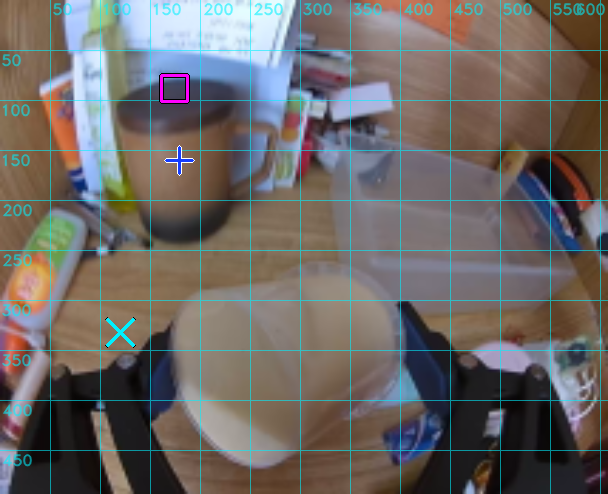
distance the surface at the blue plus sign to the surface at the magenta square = 0.066 m
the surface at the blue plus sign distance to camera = 0.155 m
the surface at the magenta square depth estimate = 0.162 m
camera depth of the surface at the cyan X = 0.153 m
